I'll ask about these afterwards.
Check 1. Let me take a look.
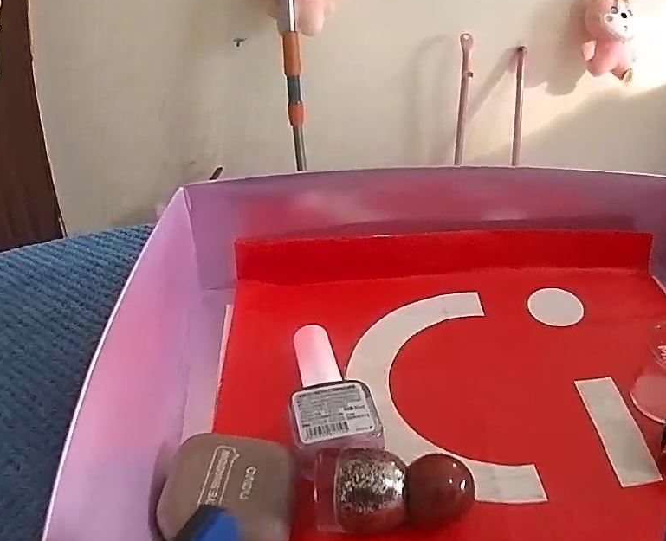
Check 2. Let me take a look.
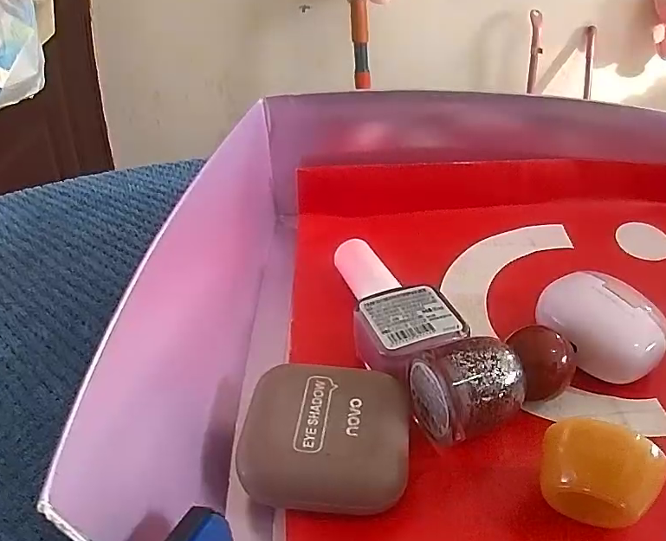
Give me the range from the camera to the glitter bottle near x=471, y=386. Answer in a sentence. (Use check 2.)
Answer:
The distance between the lens and the glitter bottle near x=471, y=386 is 6.0 inches.
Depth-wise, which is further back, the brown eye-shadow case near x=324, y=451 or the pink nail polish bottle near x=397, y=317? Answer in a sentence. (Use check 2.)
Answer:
Seen from the camera, of the brown eye-shadow case near x=324, y=451 and the pink nail polish bottle near x=397, y=317 the further one is the pink nail polish bottle.
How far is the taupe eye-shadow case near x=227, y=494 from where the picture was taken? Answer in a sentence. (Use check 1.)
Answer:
The distance from the camera to the taupe eye-shadow case near x=227, y=494 is 6.8 inches.
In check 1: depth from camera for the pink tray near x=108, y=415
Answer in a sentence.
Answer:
The camera's distance to the pink tray near x=108, y=415 comes out to 6.4 inches.
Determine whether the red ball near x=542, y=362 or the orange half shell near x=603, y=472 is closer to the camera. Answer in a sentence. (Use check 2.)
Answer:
When the red ball near x=542, y=362 and the orange half shell near x=603, y=472 are compared by distance to the camera, the closer is the orange half shell.
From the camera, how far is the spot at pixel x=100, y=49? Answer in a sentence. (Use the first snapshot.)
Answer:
The estimated depth of the spot at pixel x=100, y=49 from the camera is 45.4 inches.
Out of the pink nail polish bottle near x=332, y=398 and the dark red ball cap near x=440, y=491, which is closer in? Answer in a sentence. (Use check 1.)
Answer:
Between the pink nail polish bottle near x=332, y=398 and the dark red ball cap near x=440, y=491, the one that comes first in depth is the dark red ball cap.
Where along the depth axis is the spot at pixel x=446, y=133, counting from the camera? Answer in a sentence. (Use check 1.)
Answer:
The spot at pixel x=446, y=133 appears at a camera distance of 52.9 inches.
